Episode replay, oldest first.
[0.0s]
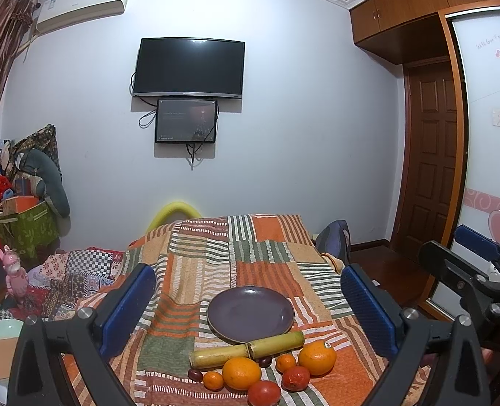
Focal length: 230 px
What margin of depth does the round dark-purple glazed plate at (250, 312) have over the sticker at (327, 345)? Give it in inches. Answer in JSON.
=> {"result_in": 6.3}
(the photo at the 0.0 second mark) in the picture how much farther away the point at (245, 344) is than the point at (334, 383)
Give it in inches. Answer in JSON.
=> {"result_in": 3.5}
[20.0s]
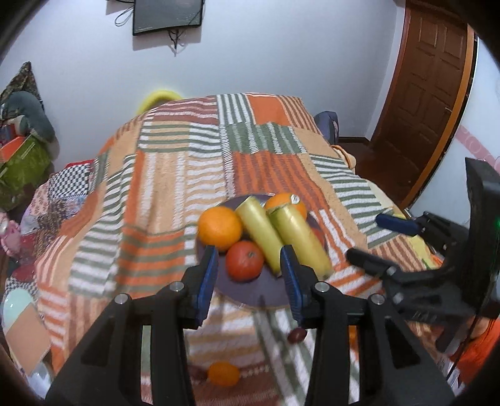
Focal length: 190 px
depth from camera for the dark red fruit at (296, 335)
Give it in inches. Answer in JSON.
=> {"result_in": 7.1}
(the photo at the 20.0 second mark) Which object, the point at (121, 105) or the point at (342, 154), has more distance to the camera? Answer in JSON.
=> {"result": "point at (121, 105)"}
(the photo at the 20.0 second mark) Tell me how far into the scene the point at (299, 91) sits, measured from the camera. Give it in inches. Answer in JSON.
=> {"result_in": 50.9}
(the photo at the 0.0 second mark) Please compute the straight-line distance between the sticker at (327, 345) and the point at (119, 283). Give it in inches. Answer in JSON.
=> {"result_in": 23.3}
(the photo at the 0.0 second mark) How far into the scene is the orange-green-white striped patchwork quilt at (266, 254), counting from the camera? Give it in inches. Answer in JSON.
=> {"result_in": 29.0}
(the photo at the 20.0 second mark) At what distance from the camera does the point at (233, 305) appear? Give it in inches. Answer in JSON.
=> {"result_in": 8.5}
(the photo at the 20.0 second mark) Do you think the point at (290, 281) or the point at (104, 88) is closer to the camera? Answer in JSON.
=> {"result": "point at (290, 281)"}
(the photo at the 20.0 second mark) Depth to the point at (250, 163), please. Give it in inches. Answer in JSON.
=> {"result_in": 15.9}
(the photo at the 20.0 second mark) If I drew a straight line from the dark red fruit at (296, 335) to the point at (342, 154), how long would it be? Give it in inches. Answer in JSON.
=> {"result_in": 20.4}
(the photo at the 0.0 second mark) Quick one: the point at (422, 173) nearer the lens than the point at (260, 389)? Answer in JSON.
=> {"result": false}
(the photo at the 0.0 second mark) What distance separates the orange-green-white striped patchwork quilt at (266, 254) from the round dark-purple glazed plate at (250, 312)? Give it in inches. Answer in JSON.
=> {"result_in": 11.0}
